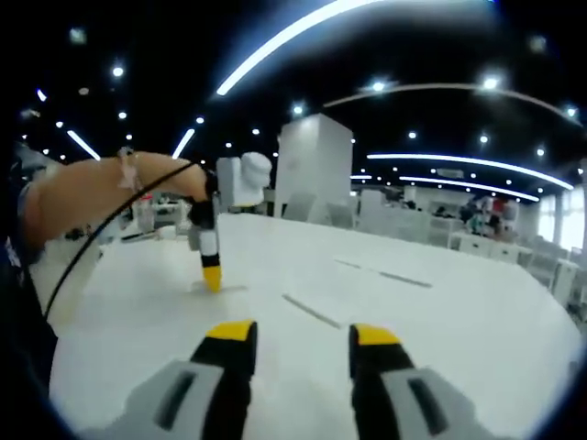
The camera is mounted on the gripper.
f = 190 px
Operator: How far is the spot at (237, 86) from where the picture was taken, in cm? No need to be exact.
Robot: 235 cm
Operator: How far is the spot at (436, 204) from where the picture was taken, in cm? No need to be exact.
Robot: 471 cm
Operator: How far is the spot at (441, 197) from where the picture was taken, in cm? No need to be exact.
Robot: 461 cm
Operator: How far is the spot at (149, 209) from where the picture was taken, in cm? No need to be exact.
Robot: 62 cm
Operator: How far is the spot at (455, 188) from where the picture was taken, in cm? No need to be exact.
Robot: 426 cm
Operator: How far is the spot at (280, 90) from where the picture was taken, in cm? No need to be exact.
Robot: 254 cm
